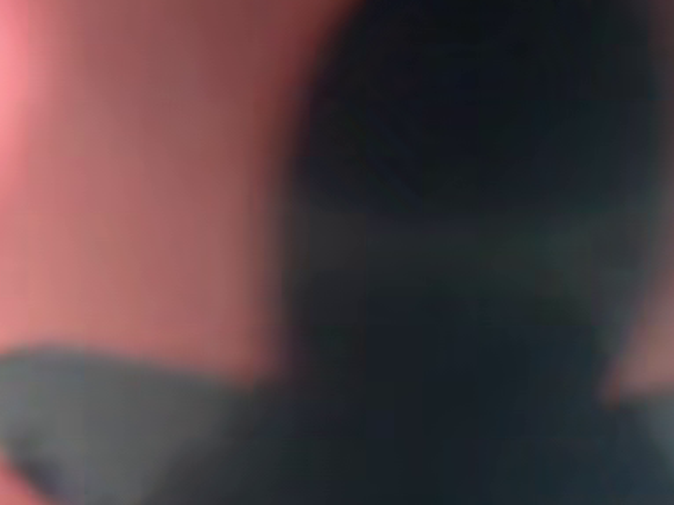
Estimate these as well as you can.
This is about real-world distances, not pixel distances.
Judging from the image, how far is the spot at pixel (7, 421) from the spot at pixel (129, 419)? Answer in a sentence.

The segment joining the spot at pixel (7, 421) and the spot at pixel (129, 419) has a length of 12 mm.

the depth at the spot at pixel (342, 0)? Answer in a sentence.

The spot at pixel (342, 0) has a depth from the camera of 45 mm.

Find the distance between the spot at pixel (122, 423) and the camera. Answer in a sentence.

In this image, the depth of the spot at pixel (122, 423) is roughly 59 mm.

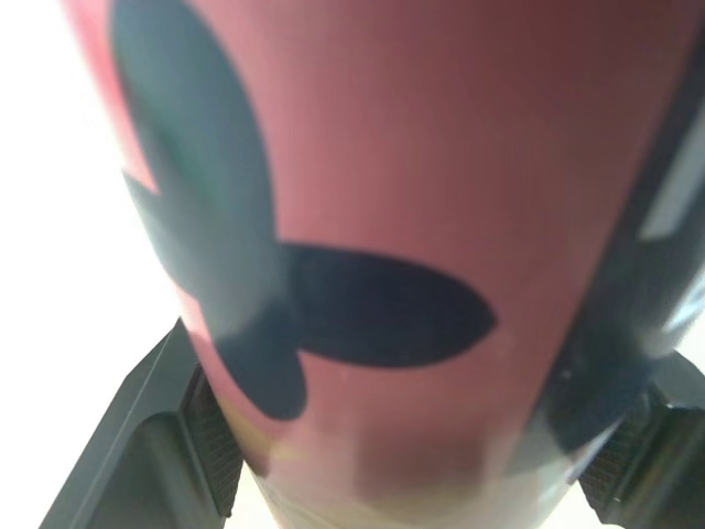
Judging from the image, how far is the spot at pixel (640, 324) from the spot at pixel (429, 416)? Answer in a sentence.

The segment joining the spot at pixel (640, 324) and the spot at pixel (429, 416) has a length of 37 mm.

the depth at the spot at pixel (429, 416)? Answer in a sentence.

The spot at pixel (429, 416) has a depth from the camera of 76 mm.

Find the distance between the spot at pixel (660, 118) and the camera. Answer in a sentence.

In this image, the depth of the spot at pixel (660, 118) is roughly 46 mm.

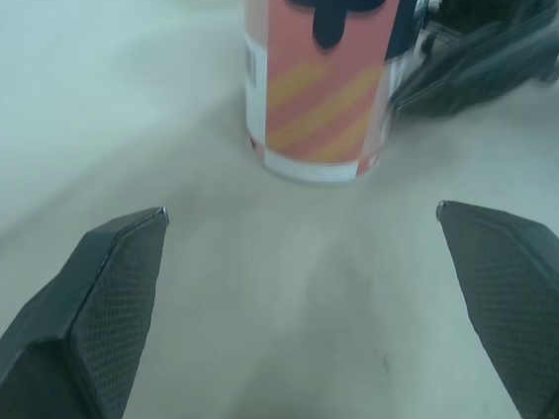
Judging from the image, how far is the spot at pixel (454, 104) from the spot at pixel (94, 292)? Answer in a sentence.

The segment joining the spot at pixel (454, 104) and the spot at pixel (94, 292) has a length of 143 mm.

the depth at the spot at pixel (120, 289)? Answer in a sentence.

The spot at pixel (120, 289) has a depth from the camera of 70 mm.

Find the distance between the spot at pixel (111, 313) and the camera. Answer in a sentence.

In this image, the depth of the spot at pixel (111, 313) is roughly 66 mm.

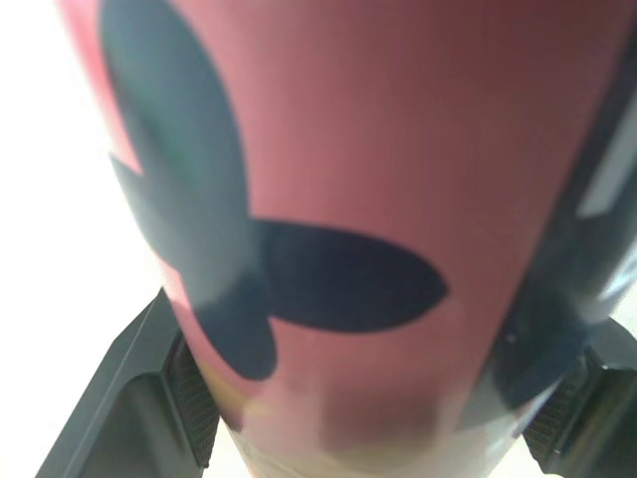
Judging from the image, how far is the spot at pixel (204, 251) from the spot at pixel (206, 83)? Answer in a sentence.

The segment joining the spot at pixel (204, 251) and the spot at pixel (206, 83) has a length of 30 mm.

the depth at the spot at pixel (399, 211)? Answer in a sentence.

The spot at pixel (399, 211) has a depth from the camera of 54 mm.

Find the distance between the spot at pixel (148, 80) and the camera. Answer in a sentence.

In this image, the depth of the spot at pixel (148, 80) is roughly 54 mm.

